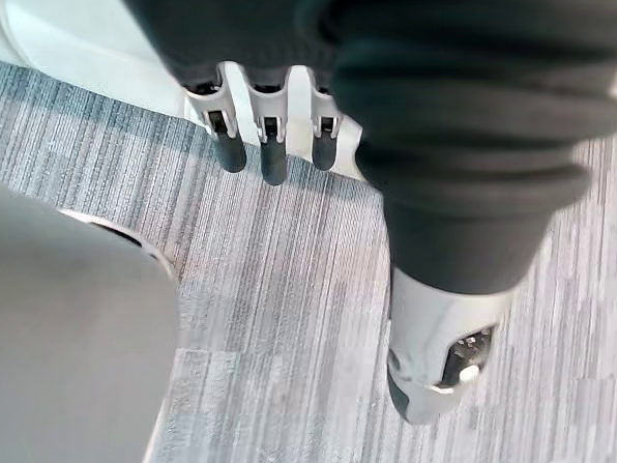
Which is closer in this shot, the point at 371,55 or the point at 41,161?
the point at 371,55

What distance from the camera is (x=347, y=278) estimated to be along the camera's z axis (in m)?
0.66

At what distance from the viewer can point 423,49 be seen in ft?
0.21

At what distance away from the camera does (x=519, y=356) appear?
32.62 inches

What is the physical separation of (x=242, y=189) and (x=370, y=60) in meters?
0.54

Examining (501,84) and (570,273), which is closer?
(501,84)

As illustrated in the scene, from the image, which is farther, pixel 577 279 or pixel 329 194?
pixel 577 279

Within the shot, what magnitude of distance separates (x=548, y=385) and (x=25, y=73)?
4.438 ft

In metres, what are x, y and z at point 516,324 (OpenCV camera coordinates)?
(0.563, 0.253, 0.832)

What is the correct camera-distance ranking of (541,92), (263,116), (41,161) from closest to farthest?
(541,92)
(263,116)
(41,161)

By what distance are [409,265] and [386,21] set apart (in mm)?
60

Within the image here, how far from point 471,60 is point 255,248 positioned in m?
0.55

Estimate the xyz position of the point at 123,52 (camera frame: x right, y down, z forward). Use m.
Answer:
(-0.198, -0.192, 0.346)

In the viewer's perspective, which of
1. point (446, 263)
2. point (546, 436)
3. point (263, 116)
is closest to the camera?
point (446, 263)

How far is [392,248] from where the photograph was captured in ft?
0.31

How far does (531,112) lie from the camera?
63 millimetres

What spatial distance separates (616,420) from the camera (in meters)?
0.98

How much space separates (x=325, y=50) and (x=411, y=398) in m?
0.11

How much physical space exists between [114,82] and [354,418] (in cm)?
71.7

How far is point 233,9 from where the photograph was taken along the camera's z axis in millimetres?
71

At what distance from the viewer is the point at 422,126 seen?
0.07 metres

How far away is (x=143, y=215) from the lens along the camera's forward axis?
527 mm

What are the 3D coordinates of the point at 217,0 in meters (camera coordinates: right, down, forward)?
(-0.020, -0.051, 0.071)
